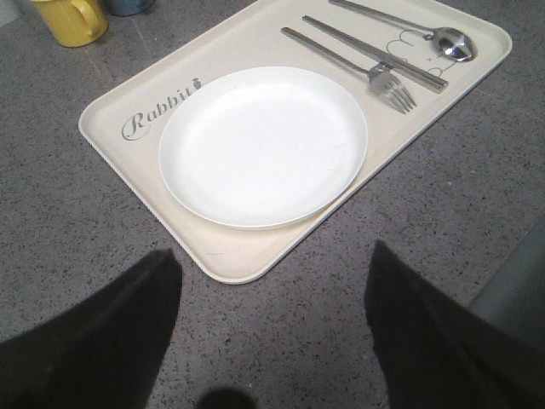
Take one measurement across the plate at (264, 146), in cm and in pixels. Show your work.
Physical span ≈ 18.1 cm
Opposite edges: (159, 147), (366, 147)
Span in pixels = 366 - 159 = 207 px
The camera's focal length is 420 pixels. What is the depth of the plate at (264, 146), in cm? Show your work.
Depth = focal length * physical span / span in pixels = 420 * 18.1 / 207 = 36.7 cm
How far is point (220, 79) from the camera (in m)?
0.415
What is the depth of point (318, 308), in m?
0.295
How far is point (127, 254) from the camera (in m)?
0.338
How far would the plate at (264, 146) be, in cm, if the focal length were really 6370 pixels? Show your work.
Depth = focal length * physical span / span in pixels = 6370 * 18.1 / 207 = 557.0 cm
